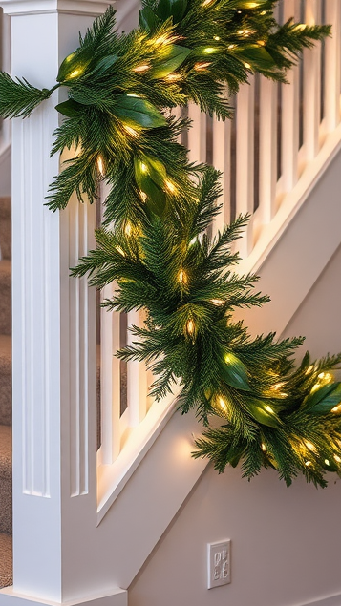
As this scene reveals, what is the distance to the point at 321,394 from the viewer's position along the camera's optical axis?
2.88 m

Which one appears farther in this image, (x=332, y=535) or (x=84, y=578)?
(x=332, y=535)

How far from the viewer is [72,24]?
2520mm

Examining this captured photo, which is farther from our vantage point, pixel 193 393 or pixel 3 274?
pixel 3 274

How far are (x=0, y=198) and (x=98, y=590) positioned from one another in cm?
149

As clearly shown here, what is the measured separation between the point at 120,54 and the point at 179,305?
539 millimetres

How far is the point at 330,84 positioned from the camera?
319 centimetres

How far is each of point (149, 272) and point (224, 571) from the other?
2.75 feet

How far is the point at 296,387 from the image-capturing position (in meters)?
2.92

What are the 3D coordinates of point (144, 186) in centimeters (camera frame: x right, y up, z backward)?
(-5, 24, -247)

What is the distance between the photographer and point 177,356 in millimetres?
2606

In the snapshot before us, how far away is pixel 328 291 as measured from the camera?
320 centimetres

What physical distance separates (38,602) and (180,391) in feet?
1.84

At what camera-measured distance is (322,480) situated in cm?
293

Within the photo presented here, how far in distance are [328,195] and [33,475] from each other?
43.2 inches

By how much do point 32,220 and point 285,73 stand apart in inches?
32.7

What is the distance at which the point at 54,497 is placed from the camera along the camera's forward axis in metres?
2.59

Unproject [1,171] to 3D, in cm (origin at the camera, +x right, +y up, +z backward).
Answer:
(-55, 43, -392)

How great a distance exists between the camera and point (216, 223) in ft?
9.65

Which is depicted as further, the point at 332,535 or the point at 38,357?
the point at 332,535

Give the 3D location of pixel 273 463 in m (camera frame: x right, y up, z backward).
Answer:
(0.24, -0.37, -2.84)
